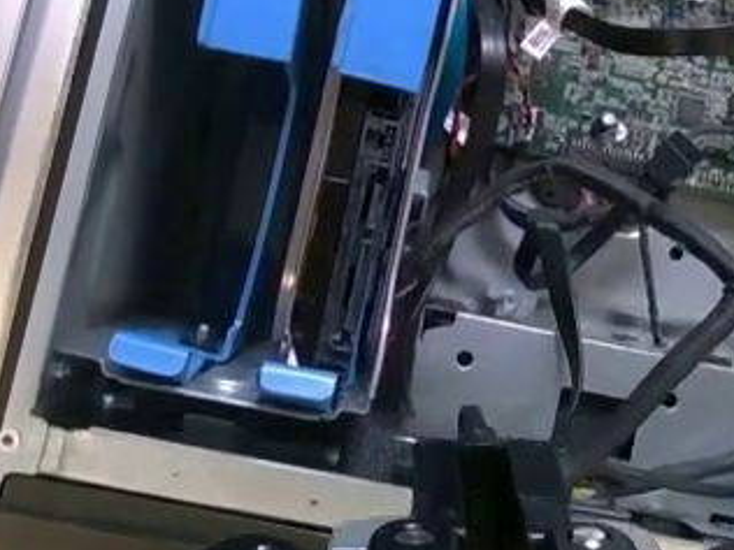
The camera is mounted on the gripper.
Looking through the camera, the disk at (x=358, y=175) is about 21 centimeters away.
Between the surface at (x=468, y=242) and the surface at (x=328, y=495), the one that lies farther from the camera is the surface at (x=468, y=242).
The depth of the surface at (x=47, y=279) is 19 centimeters.
The surface at (x=363, y=223) lies at roughly 21 centimeters from the camera.
Ranking the surface at (x=709, y=465) and the surface at (x=632, y=546) by depth, the farther comes out as the surface at (x=709, y=465).
The estimated depth of the surface at (x=586, y=298) from the camera is 35 centimeters.
Measured in 3D, the distance from the disk at (x=358, y=175) to the surface at (x=363, y=223) is 1 centimeter.
